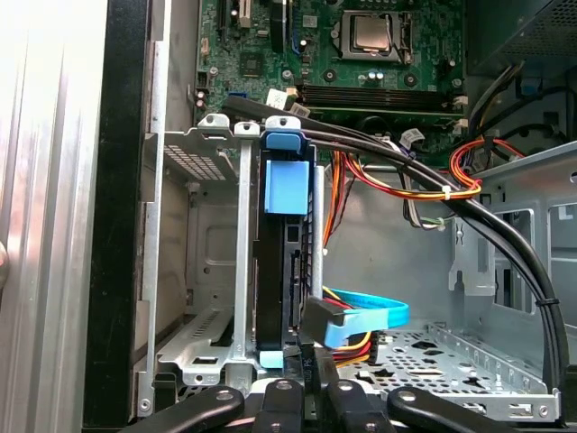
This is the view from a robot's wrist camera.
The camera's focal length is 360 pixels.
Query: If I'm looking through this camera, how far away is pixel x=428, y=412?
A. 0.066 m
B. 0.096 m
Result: B.
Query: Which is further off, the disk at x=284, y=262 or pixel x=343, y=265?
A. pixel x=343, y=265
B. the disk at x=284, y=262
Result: A.
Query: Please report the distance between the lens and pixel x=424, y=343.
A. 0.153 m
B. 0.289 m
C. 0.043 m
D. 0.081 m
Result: B.
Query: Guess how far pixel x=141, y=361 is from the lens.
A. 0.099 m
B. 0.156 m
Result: B.
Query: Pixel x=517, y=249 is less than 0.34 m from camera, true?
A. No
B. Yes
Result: B.
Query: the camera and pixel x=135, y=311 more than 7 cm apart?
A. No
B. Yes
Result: B.
